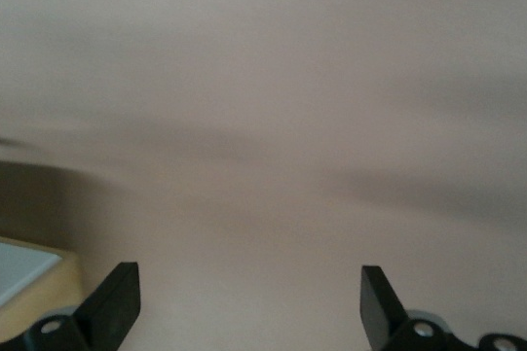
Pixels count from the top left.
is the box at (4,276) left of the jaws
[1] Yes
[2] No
1
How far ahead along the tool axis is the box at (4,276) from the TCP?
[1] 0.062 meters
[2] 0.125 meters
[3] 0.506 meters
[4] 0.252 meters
4
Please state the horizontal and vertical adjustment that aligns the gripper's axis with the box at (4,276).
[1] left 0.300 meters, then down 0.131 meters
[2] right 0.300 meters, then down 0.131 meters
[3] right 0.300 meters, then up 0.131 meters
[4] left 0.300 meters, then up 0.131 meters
1
